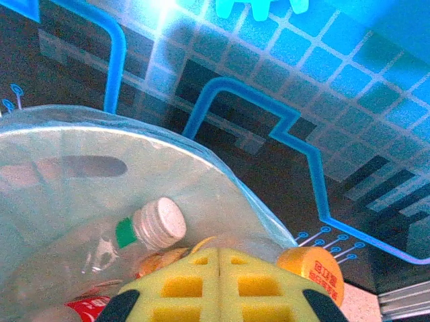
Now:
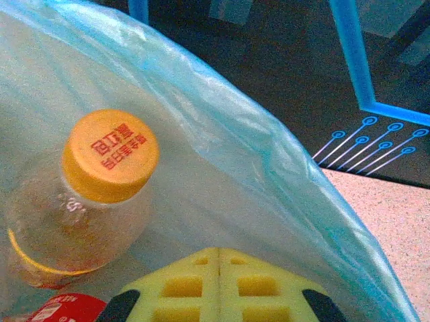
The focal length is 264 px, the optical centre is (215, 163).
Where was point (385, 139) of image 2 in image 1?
[336, 244]
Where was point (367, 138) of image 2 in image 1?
[323, 241]
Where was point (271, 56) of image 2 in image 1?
[267, 175]
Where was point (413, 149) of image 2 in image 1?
[355, 256]
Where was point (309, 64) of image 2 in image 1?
[290, 185]
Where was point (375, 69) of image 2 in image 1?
[330, 197]
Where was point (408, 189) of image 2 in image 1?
[352, 289]
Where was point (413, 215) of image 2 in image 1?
[354, 312]
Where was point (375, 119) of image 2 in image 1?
[329, 228]
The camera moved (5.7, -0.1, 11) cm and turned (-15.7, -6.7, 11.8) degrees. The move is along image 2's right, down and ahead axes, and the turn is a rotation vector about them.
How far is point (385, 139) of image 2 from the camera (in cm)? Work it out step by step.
Match in image 1: (336, 244)
Lens distortion: small
Without the rotation = (336, 244) rotated by (15.7, 6.7, -11.8) degrees = (378, 142)
Disparity in x = 378 - 385 = -7 px, too small to triangulate
Depth by eye: about 36.0 cm
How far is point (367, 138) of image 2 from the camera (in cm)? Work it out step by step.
Match in image 1: (323, 241)
Lens distortion: small
Without the rotation = (323, 241) rotated by (15.7, 6.7, -11.8) degrees = (364, 142)
Disparity in y = 142 - 138 = 4 px, too small to triangulate
Depth by eye: about 36.3 cm
